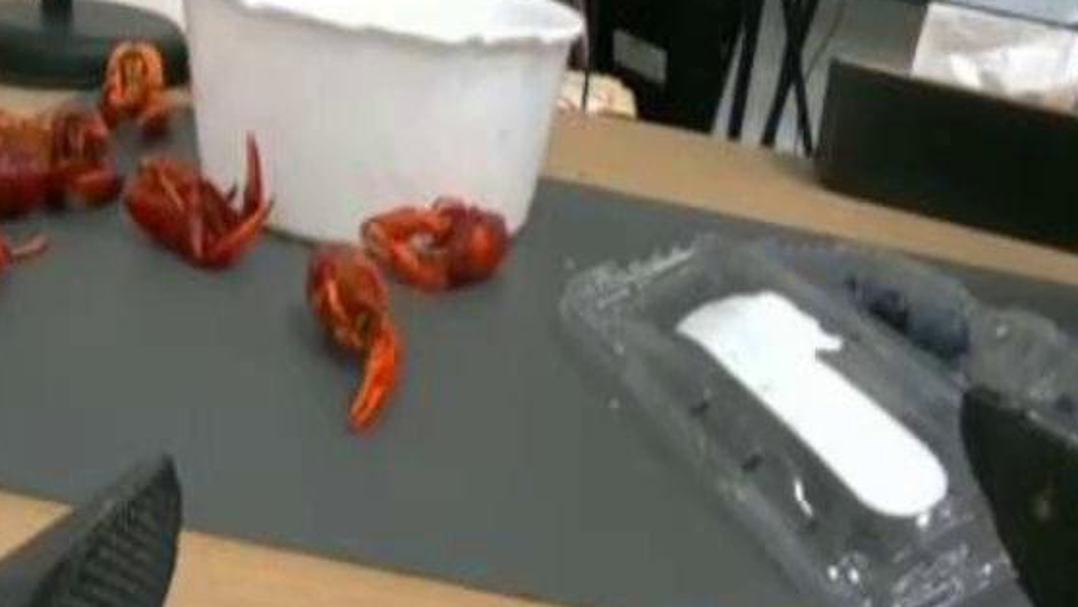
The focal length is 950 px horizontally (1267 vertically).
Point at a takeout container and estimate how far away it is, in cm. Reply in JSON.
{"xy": [387, 78], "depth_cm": 42.9}
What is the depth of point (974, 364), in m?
0.443
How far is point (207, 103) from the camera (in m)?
0.473
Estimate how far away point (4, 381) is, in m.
0.328
